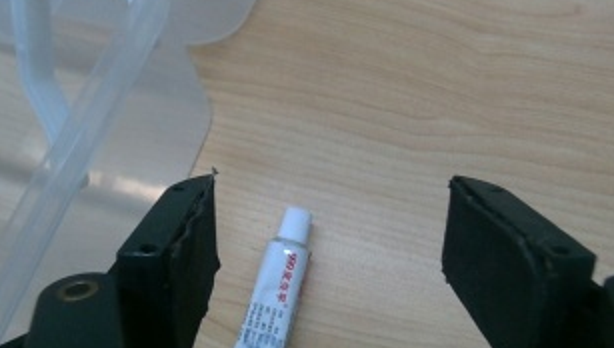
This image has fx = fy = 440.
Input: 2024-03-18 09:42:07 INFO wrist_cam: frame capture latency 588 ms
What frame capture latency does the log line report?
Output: The log line reports a frame capture latency of 588 ms.
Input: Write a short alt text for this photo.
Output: A small white tube with red lettering lies on a light wood-grain surface between two black gripper fingers, beside clear plastic.
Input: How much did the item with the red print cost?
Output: I can't tell what it cost, since no price can be seen in the photo.
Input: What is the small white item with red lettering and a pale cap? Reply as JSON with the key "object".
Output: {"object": "tube"}
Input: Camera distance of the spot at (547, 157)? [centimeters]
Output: 23.1
